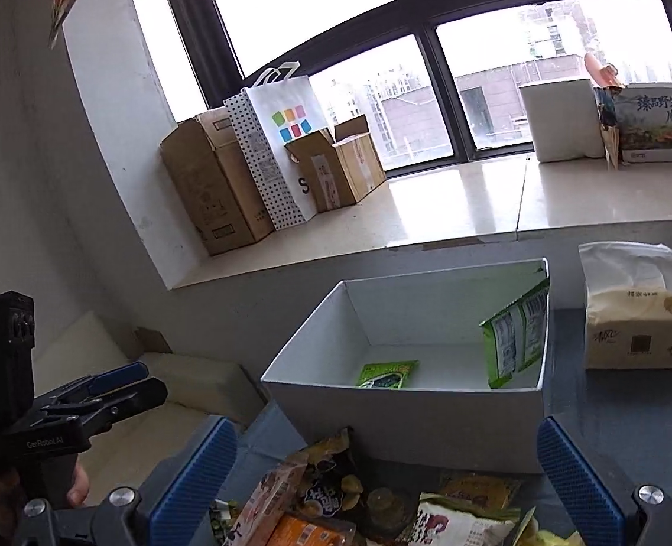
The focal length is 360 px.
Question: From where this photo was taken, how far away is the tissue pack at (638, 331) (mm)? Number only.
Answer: 277

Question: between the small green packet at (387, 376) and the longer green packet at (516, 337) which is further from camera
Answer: small green packet

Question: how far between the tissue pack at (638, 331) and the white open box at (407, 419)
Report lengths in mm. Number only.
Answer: 261

